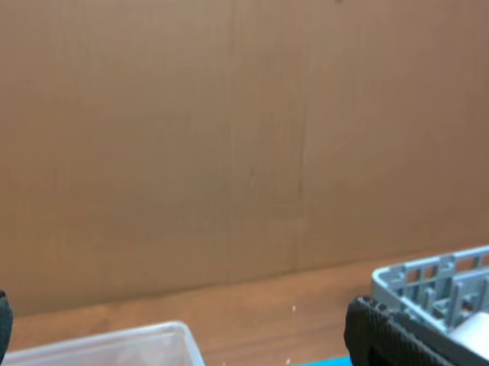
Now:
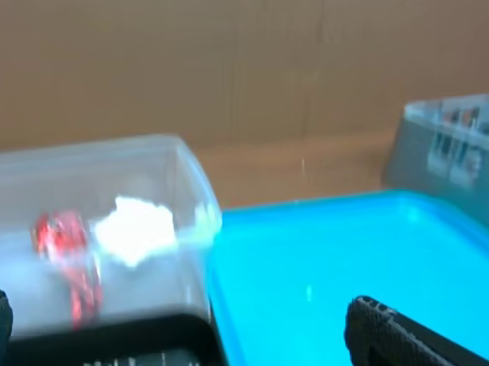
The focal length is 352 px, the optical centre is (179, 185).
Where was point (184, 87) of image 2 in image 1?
[186, 242]
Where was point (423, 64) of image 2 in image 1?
[392, 208]
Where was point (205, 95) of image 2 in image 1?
[205, 246]
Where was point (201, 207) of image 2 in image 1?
out of view
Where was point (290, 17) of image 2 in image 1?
[274, 183]
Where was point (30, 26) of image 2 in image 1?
[58, 205]
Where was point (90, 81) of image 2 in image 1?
[106, 242]
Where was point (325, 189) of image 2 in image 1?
[312, 344]
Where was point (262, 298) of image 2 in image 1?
out of view
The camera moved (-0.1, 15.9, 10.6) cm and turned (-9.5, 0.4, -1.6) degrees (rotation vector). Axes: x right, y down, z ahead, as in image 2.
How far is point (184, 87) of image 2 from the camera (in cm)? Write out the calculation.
Match in image 1: (186, 242)
Lens distortion: small
Corrected for the turn = (186, 242) rotated by (9.5, -0.4, 1.6) degrees = (183, 183)
Disparity in y = 183 − 87 = 96 px
Pixels from centre = 183 − 185 = -2 px
Depth = (focal length × move down − pixels from centre × move ahead) / disparity = (352 × 15.9 − (-2) × 10.6) / 96 = (5596.8 − (-21.2)) / 96 = 5618 / 96 = 58.5 cm
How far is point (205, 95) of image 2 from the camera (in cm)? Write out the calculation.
Match in image 1: (205, 246)
Lens distortion: small
Corrected for the turn = (205, 246) rotated by (9.5, -0.4, 1.6) degrees = (201, 188)
Disparity in y = 188 − 95 = 93 px
Pixels from centre = 188 − 185 = 3 px
Depth = (focal length × move down − pixels from centre × move ahead) / disparity = (352 × 15.9 − 3 × 10.6) / 93 = (5596.8 − 31.8) / 93 = 5565 / 93 = 59.8 cm
